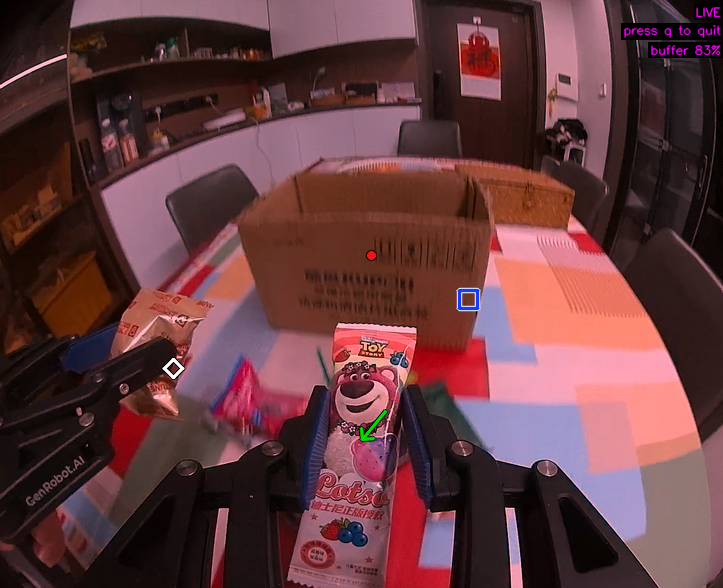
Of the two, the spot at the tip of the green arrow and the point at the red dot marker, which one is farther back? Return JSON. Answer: {"answer": "point at the red dot marker"}
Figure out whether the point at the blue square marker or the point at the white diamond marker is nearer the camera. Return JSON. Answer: {"answer": "point at the white diamond marker"}
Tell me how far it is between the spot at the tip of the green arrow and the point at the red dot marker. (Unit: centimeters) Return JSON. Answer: {"answer_cm": 16.6}
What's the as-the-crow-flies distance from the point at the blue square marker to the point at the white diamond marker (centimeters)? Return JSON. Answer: {"answer_cm": 23.3}
